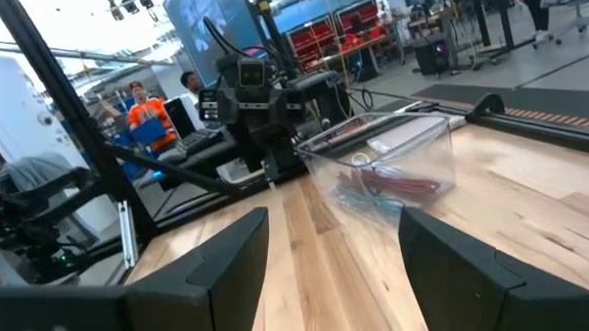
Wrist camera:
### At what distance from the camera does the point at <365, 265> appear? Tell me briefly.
It's about 0.37m away.

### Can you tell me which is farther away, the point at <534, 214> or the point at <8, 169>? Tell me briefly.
I think the point at <8, 169>.

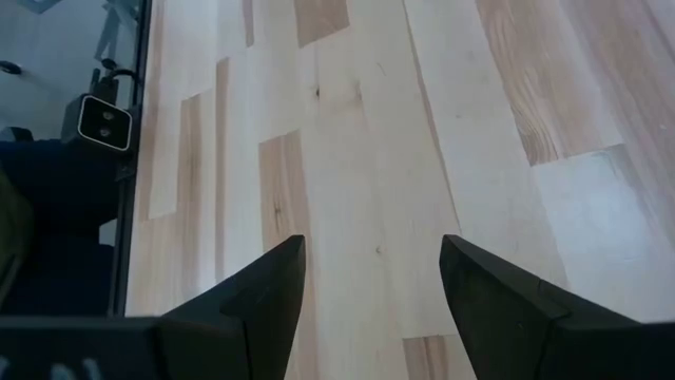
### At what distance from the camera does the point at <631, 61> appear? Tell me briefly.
It's about 0.18m away.

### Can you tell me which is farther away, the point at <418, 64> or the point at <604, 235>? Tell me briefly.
I think the point at <418, 64>.

